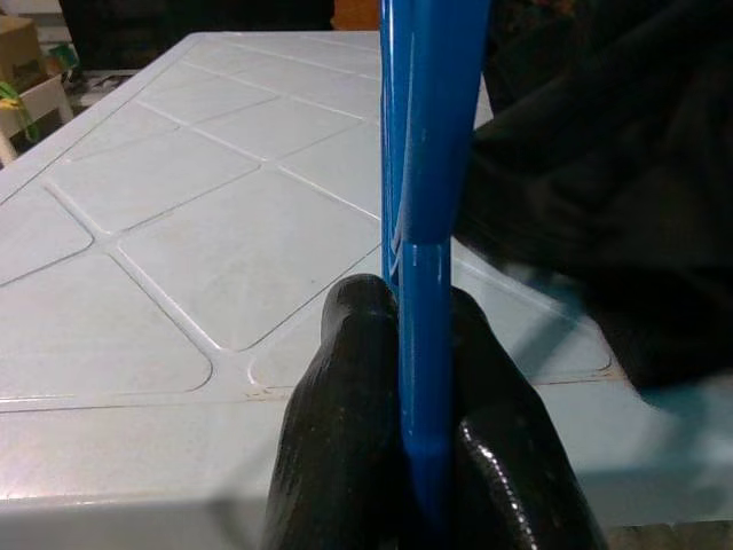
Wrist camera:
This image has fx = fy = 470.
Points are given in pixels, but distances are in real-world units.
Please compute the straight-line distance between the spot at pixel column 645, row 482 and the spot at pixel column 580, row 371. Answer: I get 4.0 centimetres.
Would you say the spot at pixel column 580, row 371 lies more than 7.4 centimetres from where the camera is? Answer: Yes.
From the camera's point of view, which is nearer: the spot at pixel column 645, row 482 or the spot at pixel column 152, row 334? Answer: The nearer one is the spot at pixel column 645, row 482.
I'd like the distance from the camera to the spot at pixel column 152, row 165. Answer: It's 30.0 centimetres away.
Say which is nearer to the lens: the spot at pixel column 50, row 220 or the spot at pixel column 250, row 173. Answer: It looks like the spot at pixel column 50, row 220 is nearer.
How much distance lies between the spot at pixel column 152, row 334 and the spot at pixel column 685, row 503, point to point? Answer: Approximately 18.8 centimetres.
